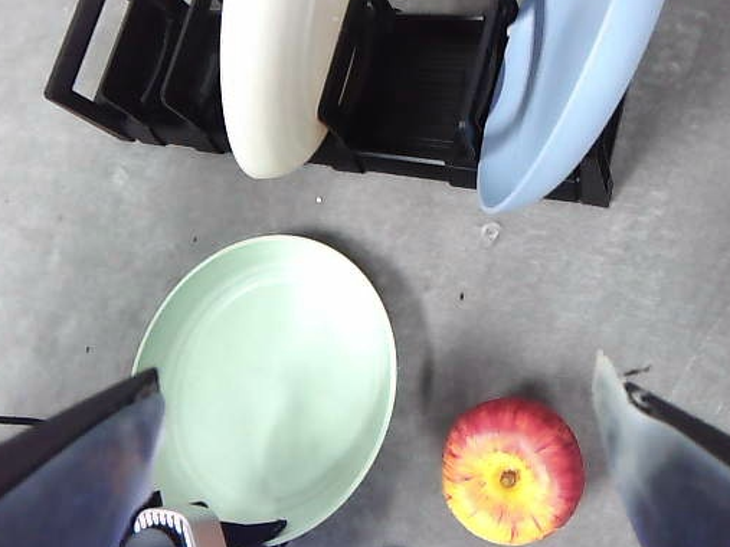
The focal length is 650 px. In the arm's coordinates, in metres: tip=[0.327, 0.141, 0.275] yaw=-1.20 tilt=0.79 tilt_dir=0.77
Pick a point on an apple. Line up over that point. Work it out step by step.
Apple: at (511, 454)
Going straight down, the gripper lands at: (532, 449)
Error right in the picture ≈ -0.009 m
Error up in the picture ≈ -0.002 m
Picture right, in the arm's axes = (cos(yaw), sin(yaw)) = (cos(-1.20), sin(-1.20)) = (0.362, -0.932)
Picture up, in the arm's axes = (-sin(yaw), cos(yaw)) = (0.932, 0.362)
Move = error right × picture right + error up × picture up = -0.009 × (0.362, -0.932) + (-0.002) × (0.932, 0.362) = (-0.005, 0.008) m
Goal = tip + move = (0.327, 0.141) + (-0.005, 0.008) = (0.322, 0.149) m
Length of the move = √((-0.005)² + 0.008²) = 0.009 m
Lined up before moving (within 0.02 m)? 0.009 < 0.02, so yes
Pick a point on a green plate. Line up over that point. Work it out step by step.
Green plate: at (268, 346)
Going straight down, the gripper lands at: (532, 449)
Error right in the picture ≈ -0.185 m
Error up in the picture ≈ 0.074 m
Picture right, in the arm's axes = (cos(yaw), sin(yaw)) = (cos(-1.20), sin(-1.20)) = (0.362, -0.932)
Picture up, in the arm's axes = (-sin(yaw), cos(yaw)) = (0.932, 0.362)
Move = error right × picture right + error up × picture up = -0.185 × (0.362, -0.932) + 0.074 × (0.932, 0.362) = (0.002, 0.199) m
Goal = tip + move = (0.327, 0.141) + (0.002, 0.199) = (0.329, 0.340) m
Length of the move = √(0.002² + 0.199²) = 0.199 m
Lined up before moving (within 0.02 m)? 0.199 ≥ 0.02, so no
